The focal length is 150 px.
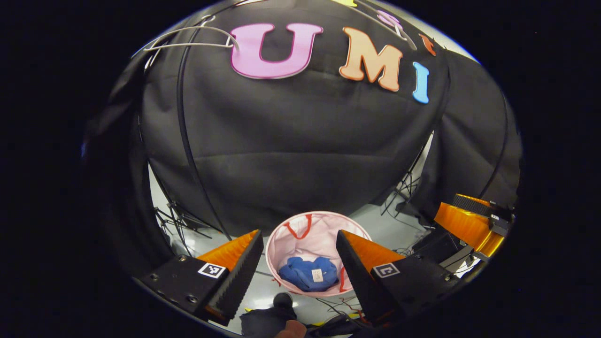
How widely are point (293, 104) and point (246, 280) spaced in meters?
0.54

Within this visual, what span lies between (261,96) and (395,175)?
0.96 m

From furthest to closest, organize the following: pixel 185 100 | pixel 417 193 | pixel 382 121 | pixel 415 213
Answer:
pixel 415 213 > pixel 417 193 > pixel 382 121 > pixel 185 100

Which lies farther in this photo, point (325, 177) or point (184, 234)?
point (184, 234)

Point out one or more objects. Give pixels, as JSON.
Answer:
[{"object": "pink hamper", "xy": [324, 228]}, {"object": "blue clothes", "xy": [308, 274]}]

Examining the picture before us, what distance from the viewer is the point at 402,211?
53.95 inches

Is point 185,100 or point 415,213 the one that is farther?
point 415,213

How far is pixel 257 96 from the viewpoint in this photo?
436 millimetres

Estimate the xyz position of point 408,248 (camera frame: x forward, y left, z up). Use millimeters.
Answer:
(1147, -1235, -988)

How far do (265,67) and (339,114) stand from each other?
1.117ft

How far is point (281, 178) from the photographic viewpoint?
0.68 metres

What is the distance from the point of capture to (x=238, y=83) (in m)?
0.39

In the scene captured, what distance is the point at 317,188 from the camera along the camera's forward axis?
0.77 meters

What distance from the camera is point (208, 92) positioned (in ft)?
1.24

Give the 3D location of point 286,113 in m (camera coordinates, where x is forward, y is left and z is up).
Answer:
(0.499, 0.045, 0.233)

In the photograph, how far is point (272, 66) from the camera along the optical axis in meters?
0.37

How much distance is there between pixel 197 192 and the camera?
65.8 cm

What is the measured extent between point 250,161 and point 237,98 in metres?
0.29
